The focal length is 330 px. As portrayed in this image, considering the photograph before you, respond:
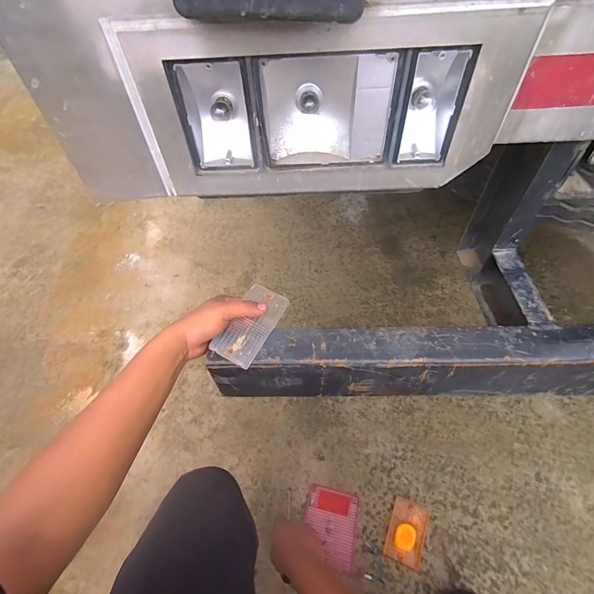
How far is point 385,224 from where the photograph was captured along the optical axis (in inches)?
52.68

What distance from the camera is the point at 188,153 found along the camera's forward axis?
39.6 cm

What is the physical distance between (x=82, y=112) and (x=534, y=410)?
1.14m

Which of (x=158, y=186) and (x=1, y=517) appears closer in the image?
(x=1, y=517)

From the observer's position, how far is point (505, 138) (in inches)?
15.31

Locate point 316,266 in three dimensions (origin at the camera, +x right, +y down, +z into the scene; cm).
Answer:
(7.2, -11.6, 123.1)

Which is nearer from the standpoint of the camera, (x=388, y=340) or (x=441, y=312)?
(x=388, y=340)

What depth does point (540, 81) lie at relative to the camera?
0.34 metres

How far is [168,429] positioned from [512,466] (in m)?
0.89

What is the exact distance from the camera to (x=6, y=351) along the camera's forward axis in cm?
108.0

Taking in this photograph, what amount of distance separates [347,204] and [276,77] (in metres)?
1.09

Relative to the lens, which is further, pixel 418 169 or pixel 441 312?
pixel 441 312

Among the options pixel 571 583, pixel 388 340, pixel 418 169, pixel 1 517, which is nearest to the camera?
pixel 1 517

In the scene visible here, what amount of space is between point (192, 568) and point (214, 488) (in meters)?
0.10

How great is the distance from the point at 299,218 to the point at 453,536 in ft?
3.73

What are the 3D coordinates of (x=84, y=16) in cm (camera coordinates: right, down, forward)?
(-19.0, -25.1, 29.4)

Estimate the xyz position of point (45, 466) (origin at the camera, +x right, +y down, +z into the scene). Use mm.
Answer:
(-241, 162, 314)

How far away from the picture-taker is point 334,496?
780 millimetres

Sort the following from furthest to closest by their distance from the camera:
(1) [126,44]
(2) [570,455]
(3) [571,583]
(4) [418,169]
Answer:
(2) [570,455] → (3) [571,583] → (4) [418,169] → (1) [126,44]

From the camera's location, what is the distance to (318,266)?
1.23 meters

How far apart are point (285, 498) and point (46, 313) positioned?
103.1 centimetres

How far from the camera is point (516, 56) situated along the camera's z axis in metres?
0.32

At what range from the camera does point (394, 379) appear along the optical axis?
0.48 meters
